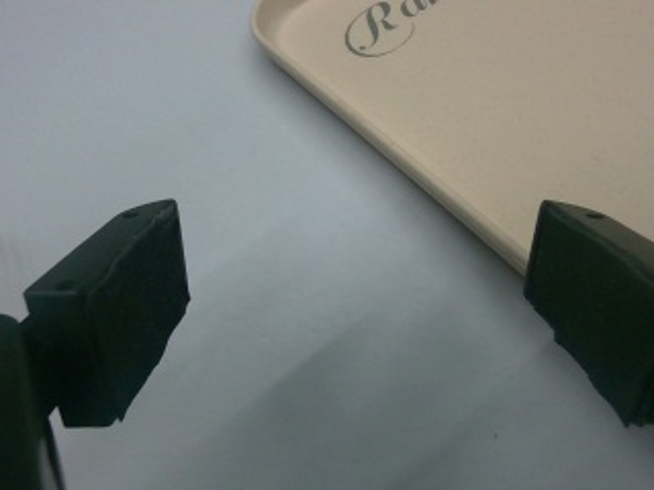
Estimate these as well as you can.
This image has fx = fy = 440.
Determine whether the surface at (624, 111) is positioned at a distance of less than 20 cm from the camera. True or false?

True

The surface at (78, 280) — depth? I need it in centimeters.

6.9

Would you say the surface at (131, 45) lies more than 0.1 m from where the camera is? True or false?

True

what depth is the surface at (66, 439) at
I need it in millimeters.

125

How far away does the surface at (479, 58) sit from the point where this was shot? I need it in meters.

0.167

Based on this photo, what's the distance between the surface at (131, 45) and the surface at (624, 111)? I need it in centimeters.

22.3

